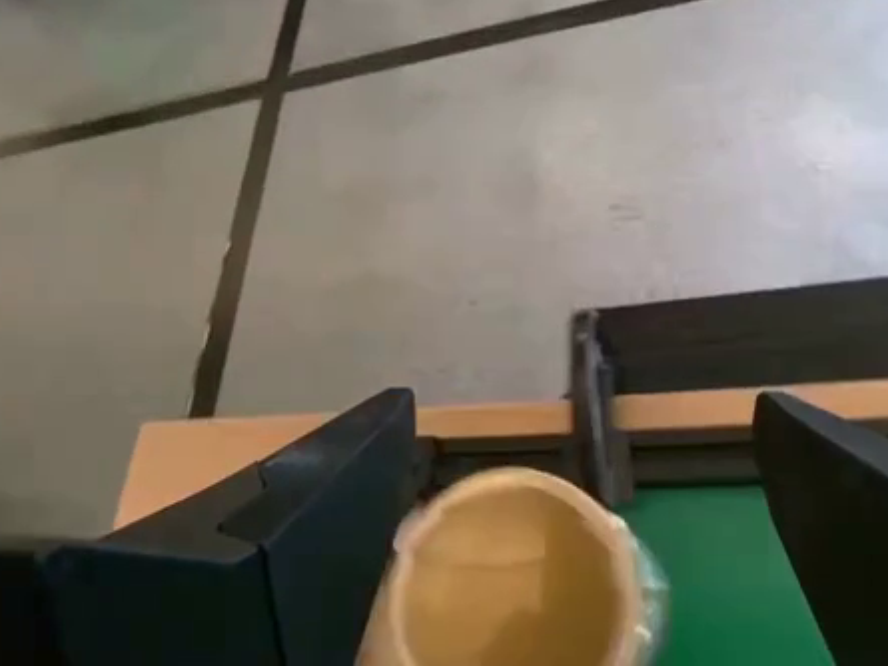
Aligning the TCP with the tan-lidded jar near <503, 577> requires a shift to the left.
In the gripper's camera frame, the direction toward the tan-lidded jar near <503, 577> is down.
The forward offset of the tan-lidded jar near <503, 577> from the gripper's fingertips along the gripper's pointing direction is 2 centimetres.
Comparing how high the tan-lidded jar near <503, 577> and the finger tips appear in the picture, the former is lower.
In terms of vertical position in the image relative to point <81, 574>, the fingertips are further up.
